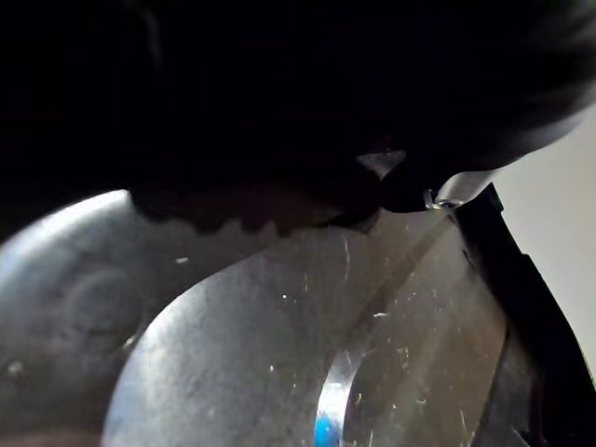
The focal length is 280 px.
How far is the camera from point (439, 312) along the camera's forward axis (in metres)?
0.134

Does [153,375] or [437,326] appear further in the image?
[437,326]

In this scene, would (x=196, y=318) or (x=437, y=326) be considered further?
(x=437, y=326)

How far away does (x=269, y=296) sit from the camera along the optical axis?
93 millimetres

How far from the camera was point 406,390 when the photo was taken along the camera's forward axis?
4.42 inches

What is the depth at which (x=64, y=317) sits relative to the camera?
0.244ft

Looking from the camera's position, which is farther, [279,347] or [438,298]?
[438,298]

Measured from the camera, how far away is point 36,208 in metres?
0.079

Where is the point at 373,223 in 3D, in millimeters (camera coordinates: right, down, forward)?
(32, -5, 131)

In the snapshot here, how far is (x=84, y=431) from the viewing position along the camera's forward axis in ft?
0.233

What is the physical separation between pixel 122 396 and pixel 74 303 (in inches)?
1.10

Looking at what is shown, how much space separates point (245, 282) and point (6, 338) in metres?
0.056

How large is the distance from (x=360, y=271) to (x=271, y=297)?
1.59 inches

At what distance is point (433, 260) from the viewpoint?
0.148 meters

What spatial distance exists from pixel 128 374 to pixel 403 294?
102mm

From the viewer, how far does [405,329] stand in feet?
0.390

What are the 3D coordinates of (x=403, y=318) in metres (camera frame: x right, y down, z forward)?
(0.041, 0.036, 0.120)

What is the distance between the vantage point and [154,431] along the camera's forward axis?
74mm

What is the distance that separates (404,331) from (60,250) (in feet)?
0.401

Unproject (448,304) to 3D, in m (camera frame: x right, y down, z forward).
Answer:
(0.071, 0.036, 0.141)
